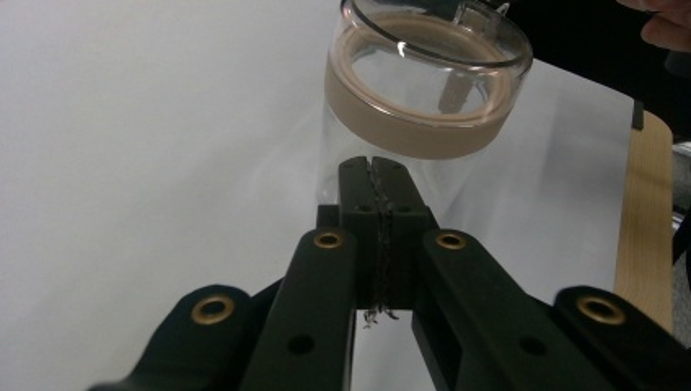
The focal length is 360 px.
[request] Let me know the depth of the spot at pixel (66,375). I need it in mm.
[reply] The camera is 147 mm from the spot at pixel (66,375).
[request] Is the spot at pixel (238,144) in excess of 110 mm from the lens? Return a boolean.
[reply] True
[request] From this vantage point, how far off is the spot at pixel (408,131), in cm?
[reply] Looks like 12.6 cm.
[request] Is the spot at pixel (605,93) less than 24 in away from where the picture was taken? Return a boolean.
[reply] True
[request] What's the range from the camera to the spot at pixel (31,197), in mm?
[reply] Approximately 193 mm.
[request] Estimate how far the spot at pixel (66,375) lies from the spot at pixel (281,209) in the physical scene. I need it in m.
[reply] Estimated: 0.120 m.
